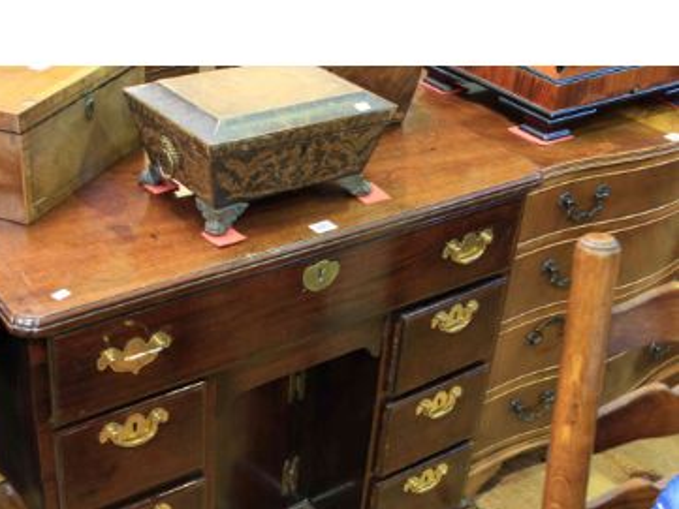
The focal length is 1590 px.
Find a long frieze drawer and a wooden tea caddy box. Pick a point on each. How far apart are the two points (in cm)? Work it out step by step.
Long frieze drawer: at (273, 308), depth ≈ 194.8 cm
Wooden tea caddy box: at (256, 134), depth ≈ 186.4 cm
Difference in the image plane ≈ 20.4 cm
Depth difference = 194.8 - 186.4 = 8.4 cm
Distance = √(difference in the image plane² + depth difference²) = √(20.4² + 8.4²) = 22.1 cm
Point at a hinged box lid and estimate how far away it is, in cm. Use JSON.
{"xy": [256, 102], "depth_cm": 190.9}
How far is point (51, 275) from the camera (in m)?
1.823
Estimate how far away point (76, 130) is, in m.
1.941
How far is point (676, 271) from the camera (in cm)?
263.0
